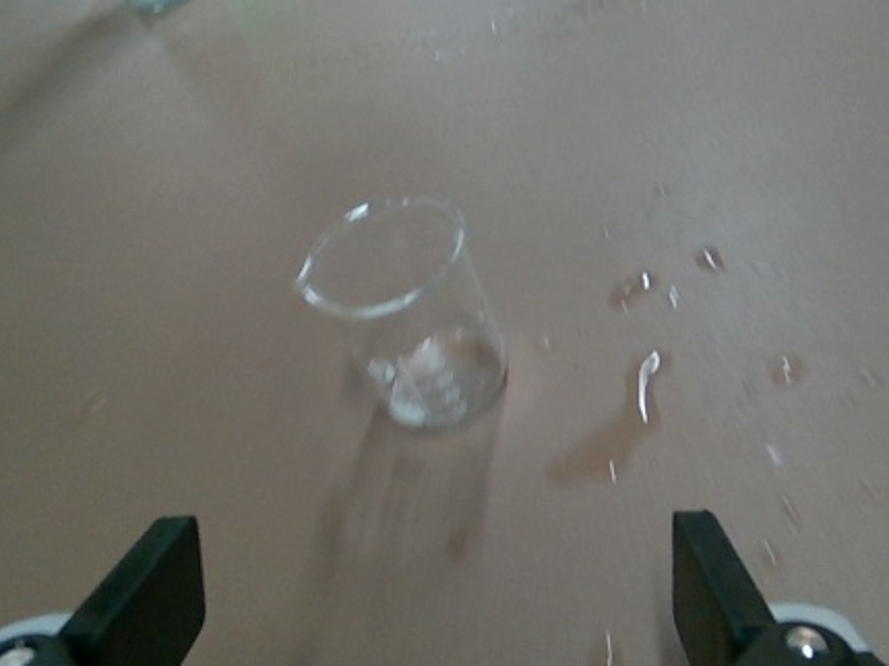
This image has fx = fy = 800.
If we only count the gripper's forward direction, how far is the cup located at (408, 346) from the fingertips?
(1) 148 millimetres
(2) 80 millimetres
2
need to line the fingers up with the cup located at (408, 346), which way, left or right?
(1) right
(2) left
2
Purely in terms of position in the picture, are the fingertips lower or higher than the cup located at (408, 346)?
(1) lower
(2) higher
1
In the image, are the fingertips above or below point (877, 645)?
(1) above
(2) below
1
